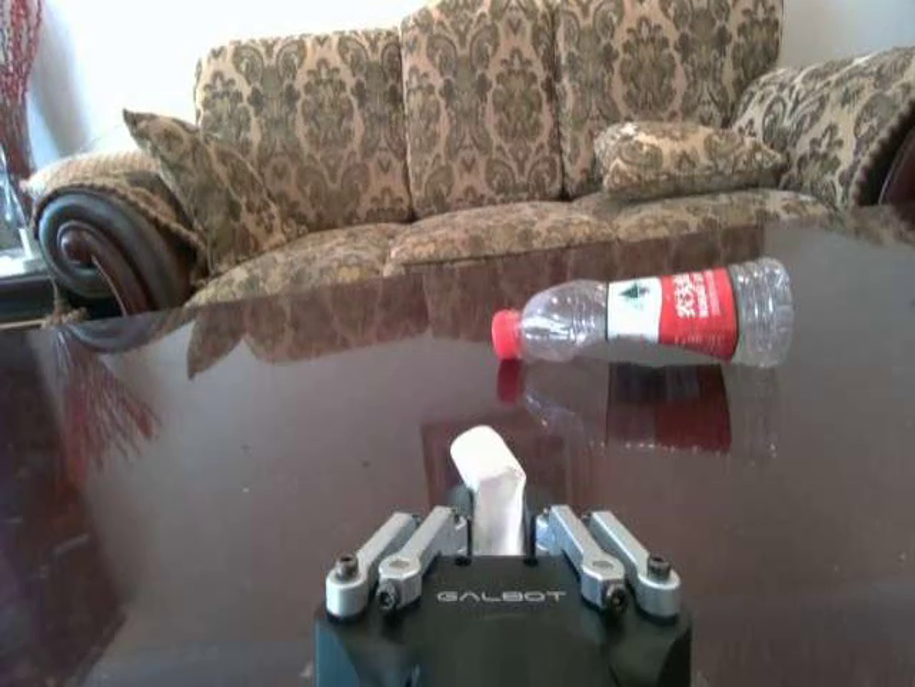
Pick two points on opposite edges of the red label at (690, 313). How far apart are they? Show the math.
Real size ≈ 5.4 cm
Edges: (661, 313), (735, 313)
Size in the image = 735 − 661 = 74 px
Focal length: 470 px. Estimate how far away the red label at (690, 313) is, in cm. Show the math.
Distance from the camera = focal length × real size / size in the image = 470 × 5.4 / 74 = 34.3 cm
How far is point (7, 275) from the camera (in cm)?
126.8
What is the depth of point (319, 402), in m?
0.416
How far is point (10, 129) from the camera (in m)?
1.772
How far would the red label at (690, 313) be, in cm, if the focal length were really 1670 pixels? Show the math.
Distance from the camera = focal length × real size / size in the image = 1670 × 5.4 / 74 = 121.9 cm
